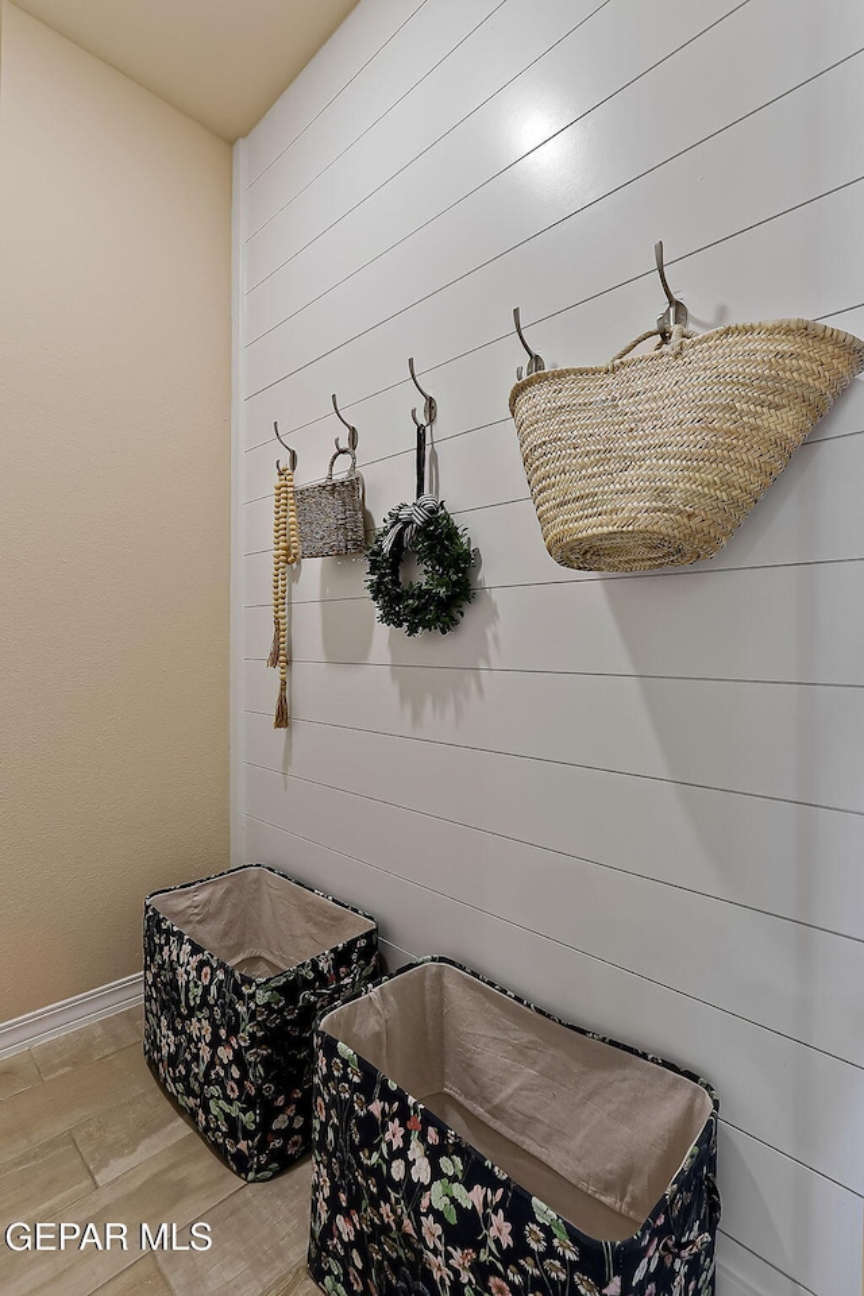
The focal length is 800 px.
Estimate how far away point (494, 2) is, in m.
1.544
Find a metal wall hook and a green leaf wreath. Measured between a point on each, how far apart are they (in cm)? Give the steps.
Metal wall hook: pixel (672, 300), depth ~ 123.1 cm
Green leaf wreath: pixel (434, 563), depth ~ 155.0 cm
Difference across the image ~ 52.3 cm
Depth difference = 155.0 - 123.1 = 31.9 cm
Total distance = sqrt(difference across the image**2 + depth difference**2) = sqrt(52.3**2 + 31.9**2) = 61.3 cm
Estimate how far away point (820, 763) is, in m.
1.142
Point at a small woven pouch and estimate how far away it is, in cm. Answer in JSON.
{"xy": [332, 513], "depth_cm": 180.1}
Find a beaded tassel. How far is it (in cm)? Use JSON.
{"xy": [281, 582], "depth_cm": 202.9}
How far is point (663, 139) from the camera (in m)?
1.284
